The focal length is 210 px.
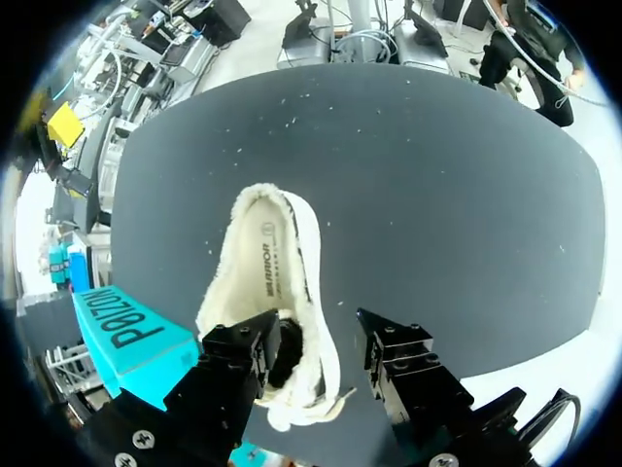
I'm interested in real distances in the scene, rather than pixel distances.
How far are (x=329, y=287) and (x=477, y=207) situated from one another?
17.7 cm

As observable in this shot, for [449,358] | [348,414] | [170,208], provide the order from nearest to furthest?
1. [449,358]
2. [348,414]
3. [170,208]

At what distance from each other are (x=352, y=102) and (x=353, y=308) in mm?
222

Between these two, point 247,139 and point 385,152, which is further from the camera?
point 247,139

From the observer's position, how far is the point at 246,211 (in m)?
0.177

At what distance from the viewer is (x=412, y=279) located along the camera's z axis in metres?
0.182

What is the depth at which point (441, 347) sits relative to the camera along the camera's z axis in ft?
0.566

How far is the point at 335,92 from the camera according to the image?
0.639 ft

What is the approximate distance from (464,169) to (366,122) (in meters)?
0.115

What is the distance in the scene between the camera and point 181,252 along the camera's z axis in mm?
254

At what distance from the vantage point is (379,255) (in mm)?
189

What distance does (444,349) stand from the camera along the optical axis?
0.172m

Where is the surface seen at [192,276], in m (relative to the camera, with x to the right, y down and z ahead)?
(-0.175, 0.053, 0.249)

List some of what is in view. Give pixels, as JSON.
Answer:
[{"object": "insole", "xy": [270, 255]}]

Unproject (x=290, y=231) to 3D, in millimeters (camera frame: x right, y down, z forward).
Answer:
(-20, -6, 158)

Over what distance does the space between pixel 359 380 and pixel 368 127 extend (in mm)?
282

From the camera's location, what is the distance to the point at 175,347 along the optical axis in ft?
0.688

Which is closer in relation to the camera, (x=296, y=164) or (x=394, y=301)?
(x=394, y=301)
